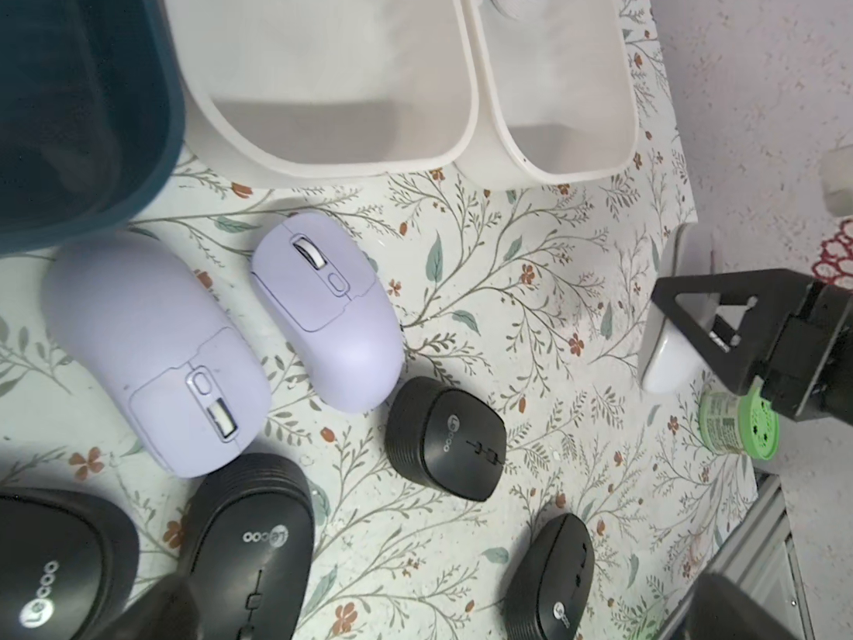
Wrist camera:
Question: If sunlight bounced off a mirror at the black mouse at (546,598) and landed on the white mouse at (138,320), which way in the frame would the reflected light travel, right or left?
Answer: left

Question: Turning the camera which way, right or left, would fail to move the white mouse at (138,320) toward the centre of the frame?
Answer: right

Question: If the black mouse at (546,598) and the white mouse at (138,320) were lined up directly in front of the lens without changing how far each is from it, which would be at least partly hidden, the black mouse at (546,598) or the white mouse at (138,320)?
Answer: the black mouse

Question: If this photo were mirrored horizontally, on which side of the gripper would the black mouse at (546,598) appear, right or left?
Answer: left

Question: Which of the white mouse at (138,320) or the black mouse at (546,598) could the wrist camera touch with a longer straight move?
Answer: the black mouse

